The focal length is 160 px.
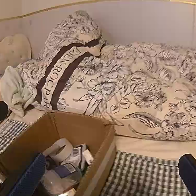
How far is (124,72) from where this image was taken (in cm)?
61.5

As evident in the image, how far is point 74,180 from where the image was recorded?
339mm

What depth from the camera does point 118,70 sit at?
623 millimetres

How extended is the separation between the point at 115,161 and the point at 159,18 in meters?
1.019

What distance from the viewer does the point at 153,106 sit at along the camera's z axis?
0.525 meters

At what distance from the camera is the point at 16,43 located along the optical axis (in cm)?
150.5

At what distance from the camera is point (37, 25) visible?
152.4 cm

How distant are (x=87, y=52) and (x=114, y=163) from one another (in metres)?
0.511

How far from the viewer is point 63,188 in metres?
0.313

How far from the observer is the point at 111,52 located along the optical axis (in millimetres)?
859

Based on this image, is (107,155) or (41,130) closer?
(107,155)

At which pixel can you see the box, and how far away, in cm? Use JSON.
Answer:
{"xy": [97, 174], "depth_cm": 31.8}

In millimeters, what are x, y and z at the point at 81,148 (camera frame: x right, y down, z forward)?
(-52, 155, 479)

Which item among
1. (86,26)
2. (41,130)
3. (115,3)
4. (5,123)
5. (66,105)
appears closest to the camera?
(41,130)

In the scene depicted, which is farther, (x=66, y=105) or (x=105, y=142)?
(x=66, y=105)

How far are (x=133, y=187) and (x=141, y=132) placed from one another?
202 millimetres

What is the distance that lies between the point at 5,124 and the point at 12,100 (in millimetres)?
121

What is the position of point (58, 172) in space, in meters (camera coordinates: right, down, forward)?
(-0.093, 0.166, 0.329)
